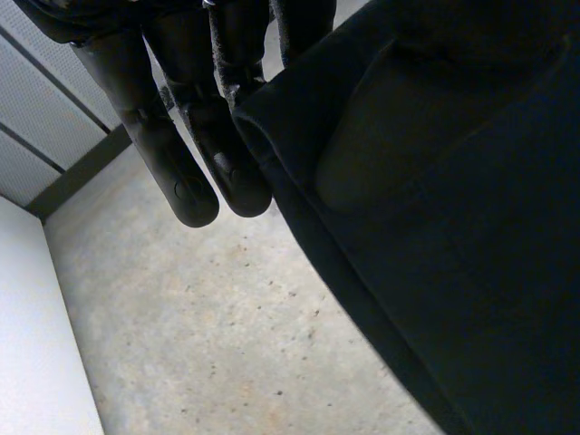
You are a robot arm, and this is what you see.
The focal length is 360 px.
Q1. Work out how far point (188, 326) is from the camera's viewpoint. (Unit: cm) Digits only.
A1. 75.3

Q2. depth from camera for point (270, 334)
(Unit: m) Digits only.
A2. 0.644

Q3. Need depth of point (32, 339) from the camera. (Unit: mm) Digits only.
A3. 780

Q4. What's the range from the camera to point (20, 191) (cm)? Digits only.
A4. 126.3

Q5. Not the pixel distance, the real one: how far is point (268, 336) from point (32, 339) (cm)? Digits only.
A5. 55.1

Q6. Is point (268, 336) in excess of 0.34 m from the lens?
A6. yes

